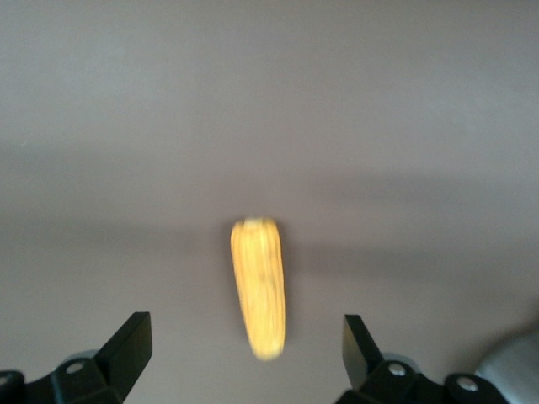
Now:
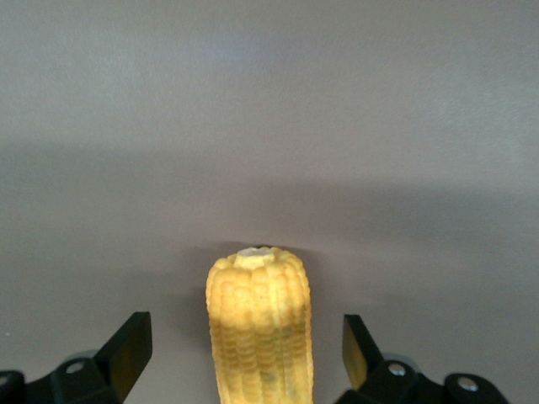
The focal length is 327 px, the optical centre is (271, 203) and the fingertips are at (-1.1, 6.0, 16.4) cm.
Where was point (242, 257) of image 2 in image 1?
[247, 223]
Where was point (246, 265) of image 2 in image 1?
[249, 228]
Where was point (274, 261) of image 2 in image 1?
[263, 226]
